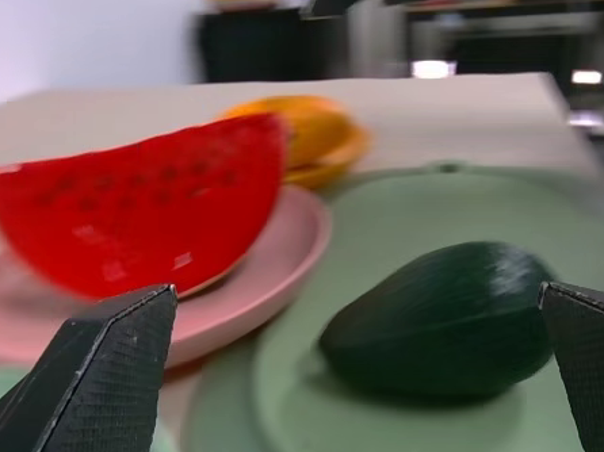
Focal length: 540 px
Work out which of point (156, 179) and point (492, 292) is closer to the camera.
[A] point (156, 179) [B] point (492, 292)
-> [B] point (492, 292)
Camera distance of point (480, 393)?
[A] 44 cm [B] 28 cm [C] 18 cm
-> [C] 18 cm
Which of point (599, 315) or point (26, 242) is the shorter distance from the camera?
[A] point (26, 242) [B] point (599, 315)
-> [B] point (599, 315)
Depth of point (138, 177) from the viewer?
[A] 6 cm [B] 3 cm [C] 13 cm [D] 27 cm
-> [D] 27 cm
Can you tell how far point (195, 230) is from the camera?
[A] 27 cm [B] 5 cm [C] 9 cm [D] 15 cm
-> [A] 27 cm
